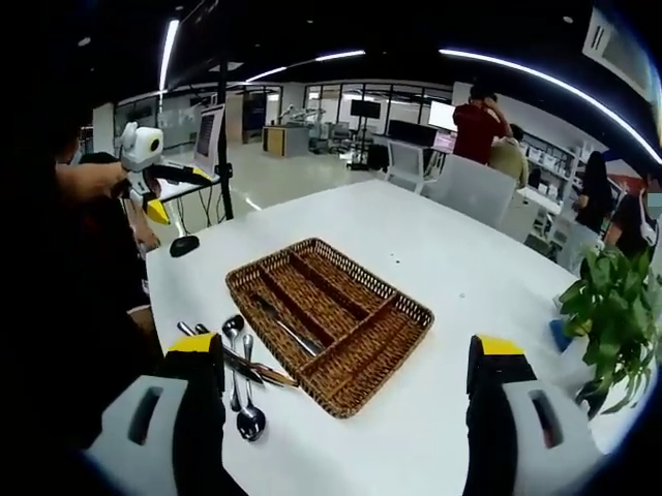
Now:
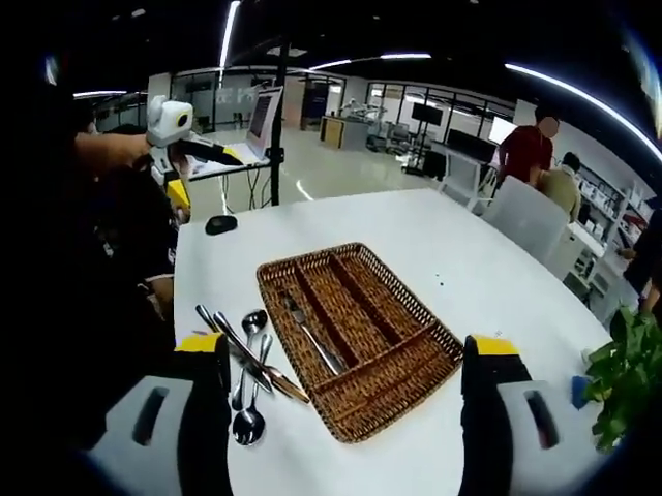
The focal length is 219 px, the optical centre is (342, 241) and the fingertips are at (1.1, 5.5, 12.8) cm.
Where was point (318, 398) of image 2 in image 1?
[306, 379]
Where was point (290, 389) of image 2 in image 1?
[279, 378]
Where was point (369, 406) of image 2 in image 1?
[355, 380]
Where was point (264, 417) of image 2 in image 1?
[262, 411]
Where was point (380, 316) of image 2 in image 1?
[345, 298]
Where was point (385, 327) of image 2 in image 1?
[351, 306]
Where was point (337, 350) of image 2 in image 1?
[313, 335]
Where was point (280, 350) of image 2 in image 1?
[262, 347]
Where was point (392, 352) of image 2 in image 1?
[363, 327]
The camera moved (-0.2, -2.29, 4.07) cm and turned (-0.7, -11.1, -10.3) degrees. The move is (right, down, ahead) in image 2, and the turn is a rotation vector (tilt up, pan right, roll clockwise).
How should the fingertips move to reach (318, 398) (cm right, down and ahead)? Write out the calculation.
Same point in image 1: (306, 379)
Lens distortion: too large to triangulate
Depth ≈ 22.6 cm
Right of the camera ≈ -3.2 cm
Down from the camera ≈ 20.1 cm
Offset = (right, down, depth) − fingertips = (-3.2, 20.1, 22.6) − (1.1, 5.5, 12.8) = (-4.3, 14.6, 9.8) cm
Would closing now pinch that exact spot? no
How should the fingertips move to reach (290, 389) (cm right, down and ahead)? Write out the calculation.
Same point in image 1: (279, 378)
Lens distortion: too large to triangulate
Depth ≈ 25.5 cm
Right of the camera ≈ -7.5 cm
Down from the camera ≈ 21.3 cm
Offset = (right, down, depth) − fingertips = (-7.5, 21.3, 25.5) − (1.1, 5.5, 12.8) = (-8.6, 15.8, 12.7) cm
Would closing now pinch that exact spot? no
